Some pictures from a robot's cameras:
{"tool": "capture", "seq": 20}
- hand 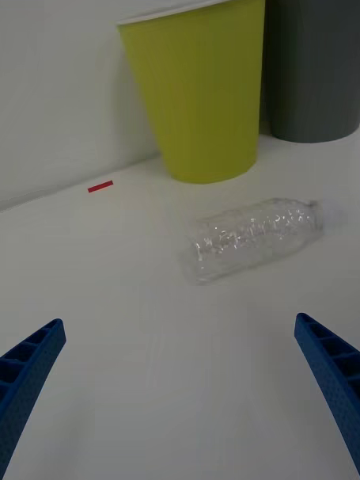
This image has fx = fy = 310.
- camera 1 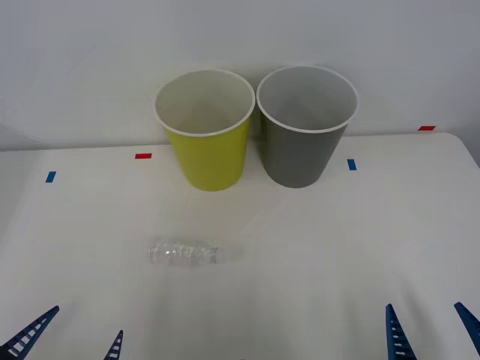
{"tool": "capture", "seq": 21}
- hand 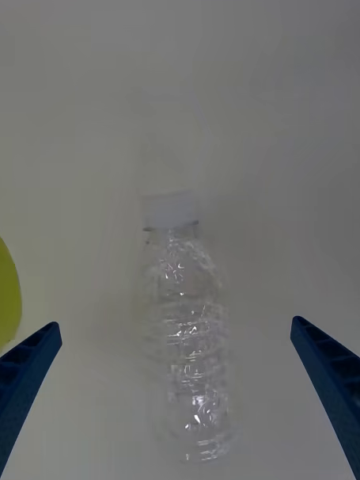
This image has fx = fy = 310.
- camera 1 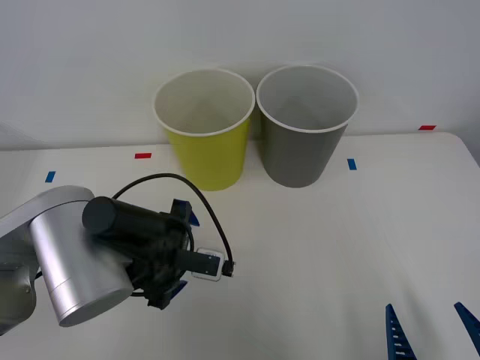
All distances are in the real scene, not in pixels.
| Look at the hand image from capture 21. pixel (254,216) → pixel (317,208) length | 0.036 metres |
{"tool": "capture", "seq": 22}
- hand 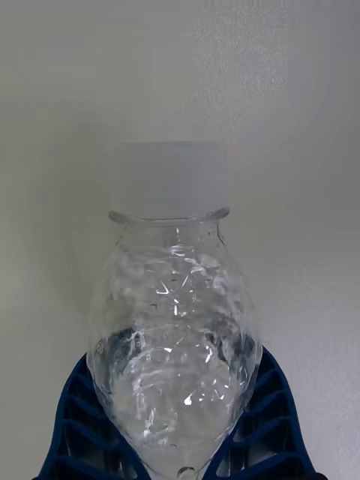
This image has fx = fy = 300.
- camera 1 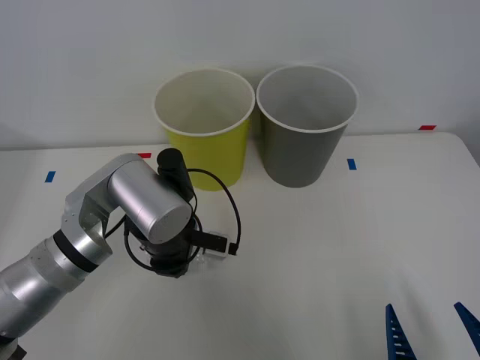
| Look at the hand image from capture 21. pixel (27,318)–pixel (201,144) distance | 0.229 metres |
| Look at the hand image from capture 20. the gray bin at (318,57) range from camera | 0.436 metres |
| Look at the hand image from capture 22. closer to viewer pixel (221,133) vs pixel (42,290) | Pixel (221,133) |
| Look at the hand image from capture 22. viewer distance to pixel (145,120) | 0.106 metres |
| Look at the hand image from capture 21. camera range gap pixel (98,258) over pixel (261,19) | 0.073 metres |
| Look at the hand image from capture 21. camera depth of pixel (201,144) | 0.195 metres |
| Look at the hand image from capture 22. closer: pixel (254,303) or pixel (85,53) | Pixel (85,53) |
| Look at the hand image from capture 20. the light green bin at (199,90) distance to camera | 0.389 metres |
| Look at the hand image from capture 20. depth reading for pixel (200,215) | 0.424 metres |
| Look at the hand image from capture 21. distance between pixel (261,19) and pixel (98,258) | 0.190 metres |
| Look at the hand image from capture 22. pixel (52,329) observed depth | 0.140 metres |
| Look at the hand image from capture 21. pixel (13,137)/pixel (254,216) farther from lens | Pixel (13,137) |
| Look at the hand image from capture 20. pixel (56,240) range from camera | 0.451 metres |
